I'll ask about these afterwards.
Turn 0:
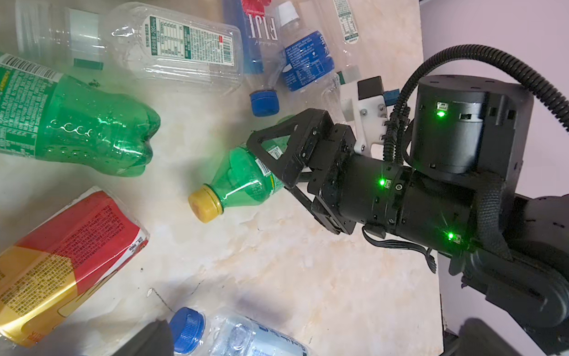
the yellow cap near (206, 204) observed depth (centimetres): 28.7
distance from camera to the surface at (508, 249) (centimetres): 17.1
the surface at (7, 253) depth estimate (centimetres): 21.4
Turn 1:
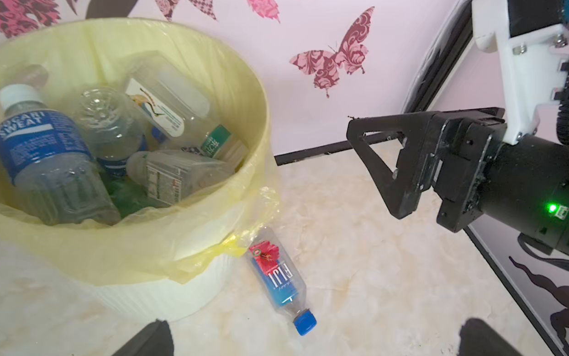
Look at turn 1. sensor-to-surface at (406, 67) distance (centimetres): 68.0
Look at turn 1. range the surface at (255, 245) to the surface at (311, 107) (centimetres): 30.4
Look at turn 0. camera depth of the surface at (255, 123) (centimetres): 37.2
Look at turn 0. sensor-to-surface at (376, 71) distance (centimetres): 51.4
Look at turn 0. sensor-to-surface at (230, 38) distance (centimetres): 28.9
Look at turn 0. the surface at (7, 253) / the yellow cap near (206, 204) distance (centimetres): 13.0
